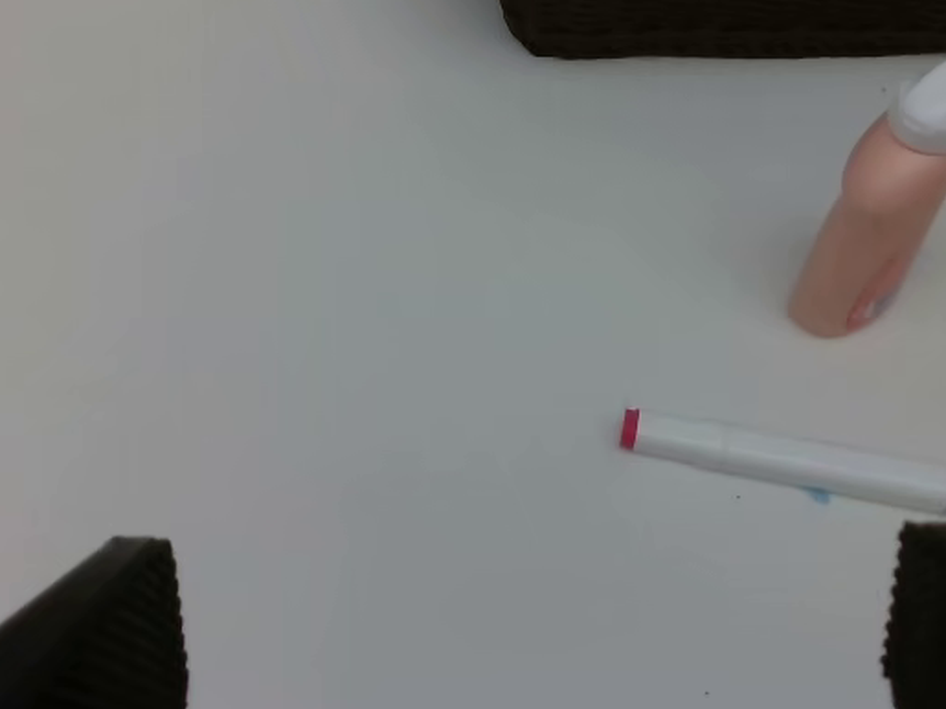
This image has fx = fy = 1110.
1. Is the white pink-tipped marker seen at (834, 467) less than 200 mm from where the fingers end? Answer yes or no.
no
